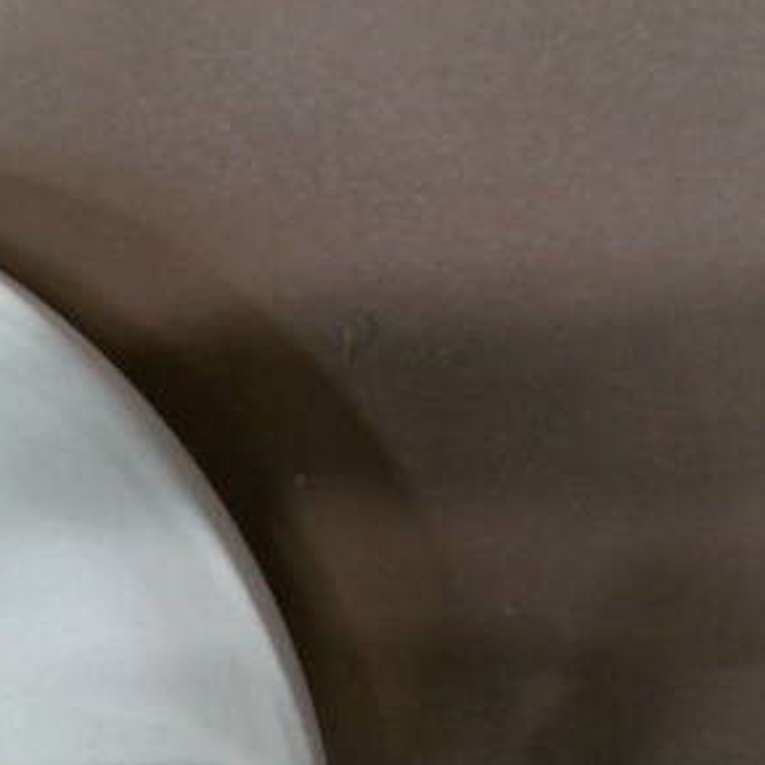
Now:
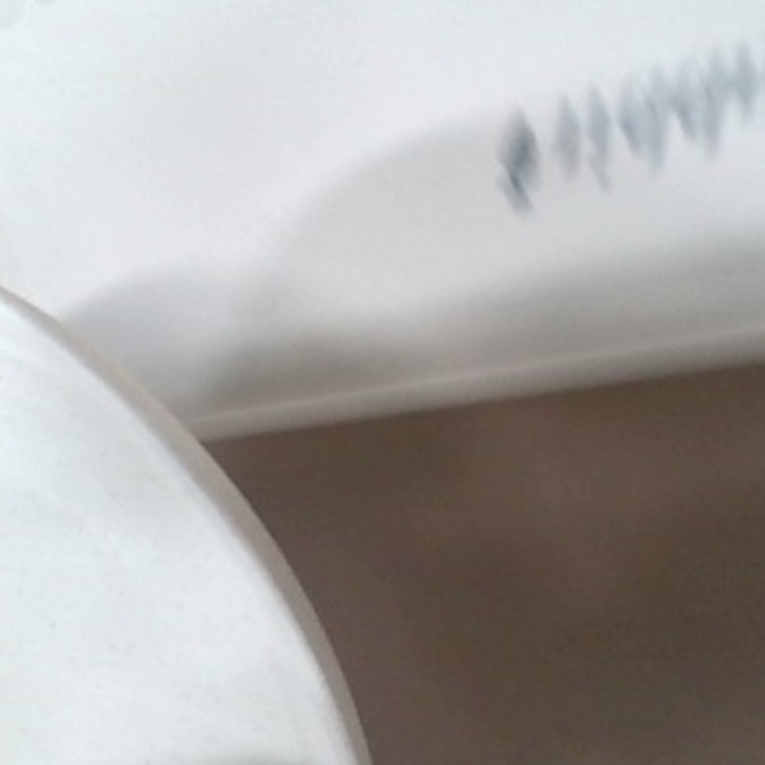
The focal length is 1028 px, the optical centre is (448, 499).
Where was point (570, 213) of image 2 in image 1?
out of view
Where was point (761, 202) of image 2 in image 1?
out of view
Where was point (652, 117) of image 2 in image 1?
out of view
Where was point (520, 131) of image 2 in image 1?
out of view
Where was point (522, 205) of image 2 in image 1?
out of view
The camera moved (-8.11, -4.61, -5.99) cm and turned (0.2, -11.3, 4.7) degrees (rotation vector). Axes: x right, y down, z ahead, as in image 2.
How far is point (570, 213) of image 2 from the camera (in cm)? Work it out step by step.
Same point in image 1: out of view, so can't triangulate
Depth: about 21.4 cm
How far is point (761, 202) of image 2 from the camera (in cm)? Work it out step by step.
Same point in image 1: out of view, so can't triangulate
Depth: about 19.6 cm
